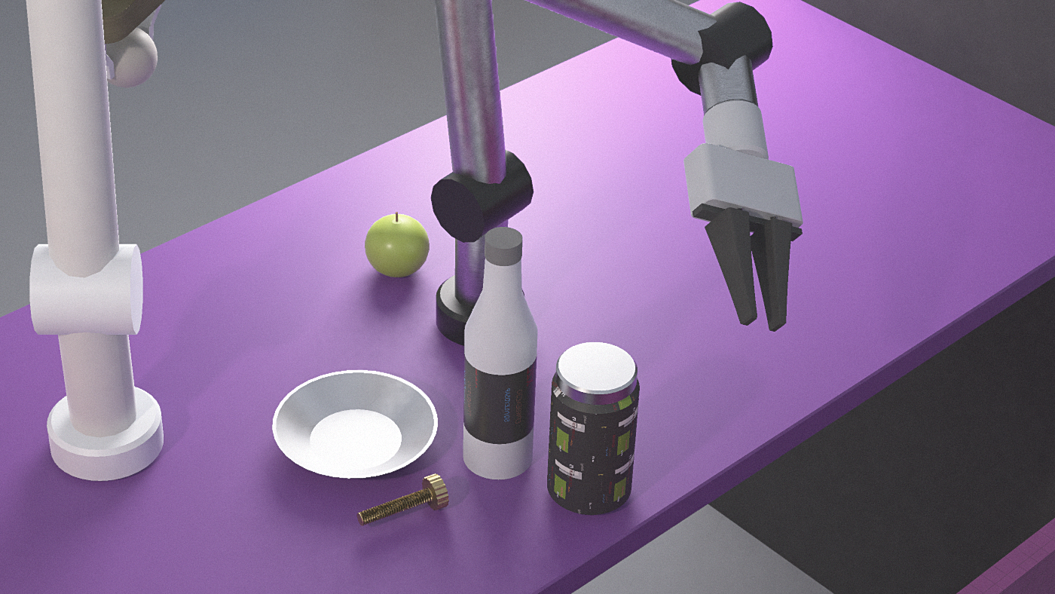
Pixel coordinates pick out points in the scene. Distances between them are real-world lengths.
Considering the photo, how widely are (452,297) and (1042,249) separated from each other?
1.978 ft

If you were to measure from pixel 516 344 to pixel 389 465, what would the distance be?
0.168 metres

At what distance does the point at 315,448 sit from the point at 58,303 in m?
0.265

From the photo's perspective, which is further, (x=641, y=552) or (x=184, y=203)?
(x=184, y=203)

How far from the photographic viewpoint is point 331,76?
3.873 meters

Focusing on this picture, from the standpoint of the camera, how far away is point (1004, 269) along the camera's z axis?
197.4 centimetres

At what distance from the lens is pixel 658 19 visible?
1.719m

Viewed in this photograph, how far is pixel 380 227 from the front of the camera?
6.258 ft

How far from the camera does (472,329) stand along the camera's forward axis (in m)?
1.635

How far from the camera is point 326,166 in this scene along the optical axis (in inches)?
142.64

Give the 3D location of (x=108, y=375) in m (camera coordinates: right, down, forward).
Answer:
(-0.343, 0.065, 1.651)

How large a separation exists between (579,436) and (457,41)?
1.145 ft

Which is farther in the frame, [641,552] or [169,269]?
[641,552]

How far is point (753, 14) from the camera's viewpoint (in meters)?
1.766

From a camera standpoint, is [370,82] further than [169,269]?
Yes

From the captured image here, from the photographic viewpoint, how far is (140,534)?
1.645m

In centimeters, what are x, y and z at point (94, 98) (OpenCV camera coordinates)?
(-33.1, -15.2, 153.8)
